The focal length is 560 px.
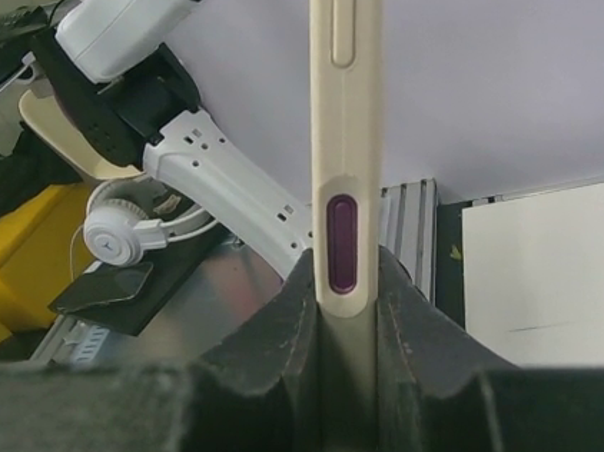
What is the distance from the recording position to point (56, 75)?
1.490 feet

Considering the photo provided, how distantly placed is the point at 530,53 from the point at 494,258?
25.3 cm

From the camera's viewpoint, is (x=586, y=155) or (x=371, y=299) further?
(x=586, y=155)

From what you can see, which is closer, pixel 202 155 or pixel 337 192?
pixel 337 192

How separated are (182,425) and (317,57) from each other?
0.070m

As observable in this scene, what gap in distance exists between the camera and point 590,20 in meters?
0.602

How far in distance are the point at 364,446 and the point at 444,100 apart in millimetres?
653

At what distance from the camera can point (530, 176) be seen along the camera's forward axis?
0.754 metres

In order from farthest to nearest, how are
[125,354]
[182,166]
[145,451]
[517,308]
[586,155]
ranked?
[125,354]
[586,155]
[517,308]
[182,166]
[145,451]

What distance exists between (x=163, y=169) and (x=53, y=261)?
192.1cm

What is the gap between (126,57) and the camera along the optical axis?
0.420 metres

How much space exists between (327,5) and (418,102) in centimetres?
65.9

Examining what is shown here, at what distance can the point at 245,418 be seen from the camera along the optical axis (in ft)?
0.150

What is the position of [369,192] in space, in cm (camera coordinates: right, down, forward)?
(1.2, -0.6, 10.0)

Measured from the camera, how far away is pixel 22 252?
2.118 meters

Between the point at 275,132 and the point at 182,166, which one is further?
the point at 275,132

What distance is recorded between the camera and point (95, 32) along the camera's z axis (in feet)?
1.344

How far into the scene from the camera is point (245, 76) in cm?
74.0

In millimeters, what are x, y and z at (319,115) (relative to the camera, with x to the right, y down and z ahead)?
(3, -19, 95)

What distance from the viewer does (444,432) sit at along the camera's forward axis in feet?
0.151

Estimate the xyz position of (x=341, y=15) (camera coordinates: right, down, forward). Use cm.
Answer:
(0.6, -3.5, 8.9)

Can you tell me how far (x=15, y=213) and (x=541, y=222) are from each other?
217.3 cm

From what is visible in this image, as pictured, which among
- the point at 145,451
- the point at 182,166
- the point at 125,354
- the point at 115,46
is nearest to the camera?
the point at 145,451
